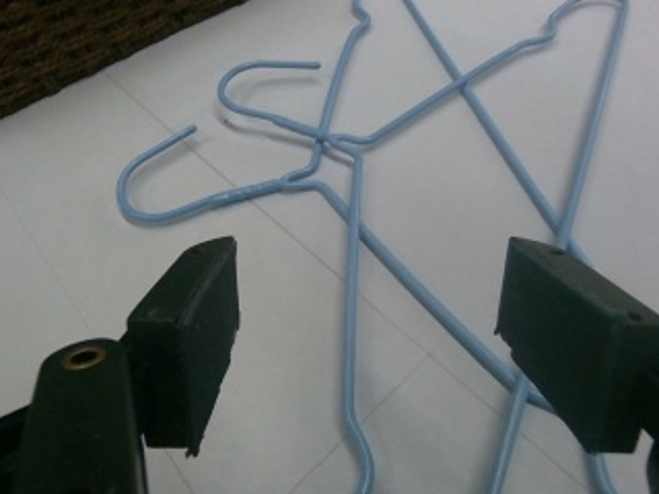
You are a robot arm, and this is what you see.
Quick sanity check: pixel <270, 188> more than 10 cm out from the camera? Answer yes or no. yes
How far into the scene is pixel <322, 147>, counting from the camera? 24.2 cm
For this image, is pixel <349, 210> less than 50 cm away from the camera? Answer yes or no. yes
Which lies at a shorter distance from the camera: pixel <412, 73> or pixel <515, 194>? pixel <515, 194>
